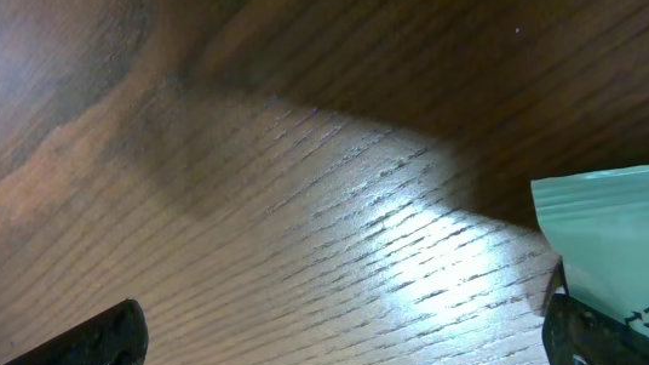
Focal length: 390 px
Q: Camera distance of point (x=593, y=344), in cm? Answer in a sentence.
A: The camera sees point (x=593, y=344) at a depth of 7 centimeters.
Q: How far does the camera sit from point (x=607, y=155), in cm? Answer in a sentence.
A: Looking through the camera, point (x=607, y=155) is about 8 centimeters away.
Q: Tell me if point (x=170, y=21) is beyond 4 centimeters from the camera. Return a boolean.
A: True
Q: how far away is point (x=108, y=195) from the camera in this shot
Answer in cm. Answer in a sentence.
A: The depth of point (x=108, y=195) is 12 centimeters.
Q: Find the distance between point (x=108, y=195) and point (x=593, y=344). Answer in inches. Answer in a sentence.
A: The estimated distance from point (x=593, y=344) to point (x=108, y=195) is 5 inches.
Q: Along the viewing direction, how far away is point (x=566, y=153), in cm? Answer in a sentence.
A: The distance from the camera to point (x=566, y=153) is 8 centimeters.
